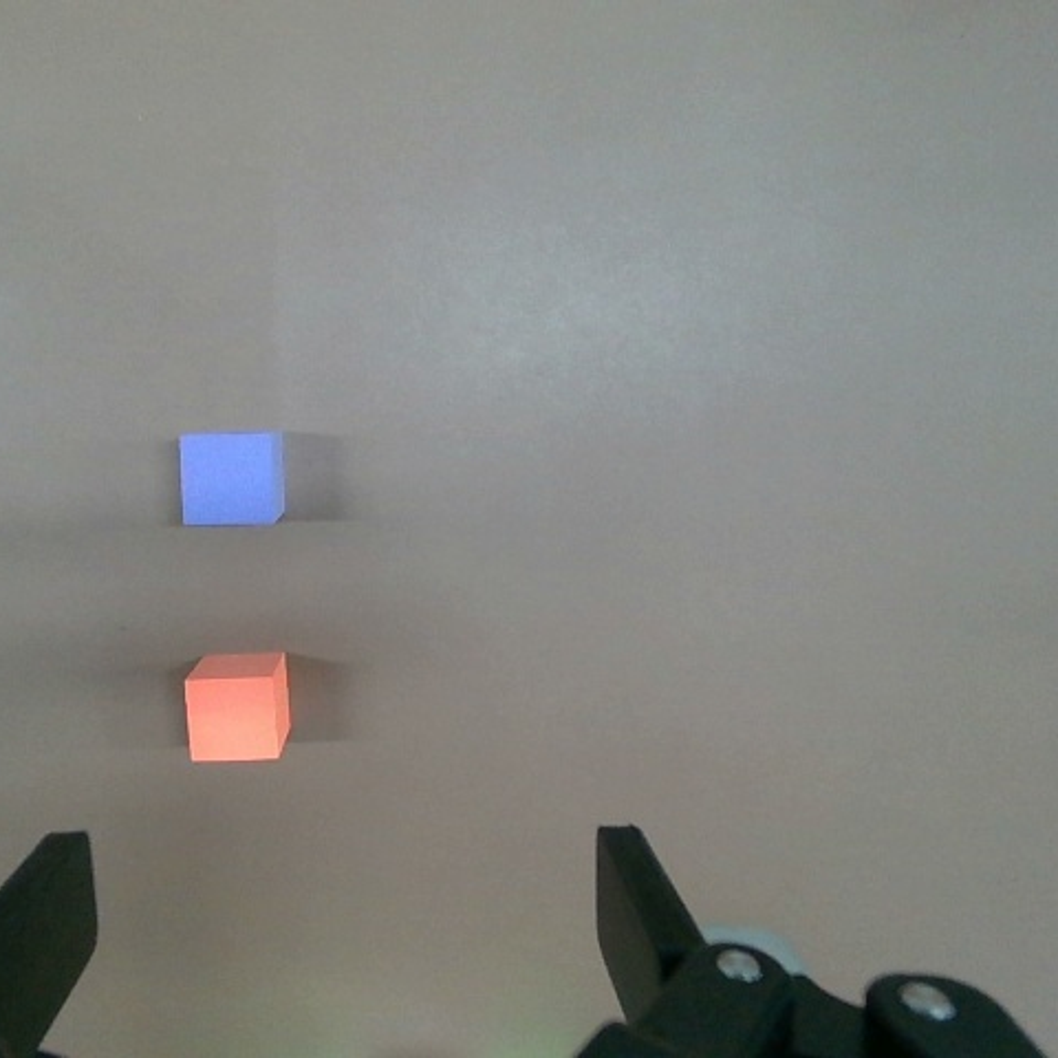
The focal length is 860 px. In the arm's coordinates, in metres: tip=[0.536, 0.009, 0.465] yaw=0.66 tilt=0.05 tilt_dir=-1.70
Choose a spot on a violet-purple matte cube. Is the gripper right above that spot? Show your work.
Violet-purple matte cube: at (230, 479)
Where the gripper would land: (402, 519)
Offset right in the image ≈ -0.111 m
Offset up in the image ≈ 0.036 m
Image right, in the arm's axes = (cos(yaw), sin(yaw)) = (cos(0.66), sin(0.66)) = (0.790, 0.613)
Image up, in the arm's axes = (-sin(yaw), cos(yaw)) = (-0.613, 0.790)
Move = offset right × image right + offset up × image up = -0.111 × (0.790, 0.613) + 0.036 × (-0.613, 0.790) = (-0.110, -0.040) m
Target = tip + move = (0.536, 0.009) + (-0.110, -0.040) = (0.426, -0.031) m
Distance to move = √((-0.110)² + (-0.040)²) = 0.117 m
Lined up (within 0.02 m)? 0.117 ≥ 0.02, so no
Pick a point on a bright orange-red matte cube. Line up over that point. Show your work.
Bright orange-red matte cube: at (236, 708)
Where the gripper would land: (402, 519)
Offset right in the image ≈ -0.114 m
Offset up in the image ≈ -0.124 m
Image right, in the arm's axes = (cos(yaw), sin(yaw)) = (cos(0.66), sin(0.66)) = (0.790, 0.613)
Image up, in the arm's axes = (-sin(yaw), cos(yaw)) = (-0.613, 0.790)
Move = offset right × image right + offset up × image up = -0.114 × (0.790, 0.613) + (-0.124) × (-0.613, 0.790) = (-0.014, -0.168) m
Target = tip + move = (0.536, 0.009) + (-0.014, -0.168) = (0.522, -0.159) m
Distance to move = √((-0.014)² + (-0.168)²) = 0.169 m
Lined up to begin with (within 0.02 m)? 0.169 ≥ 0.02, so no
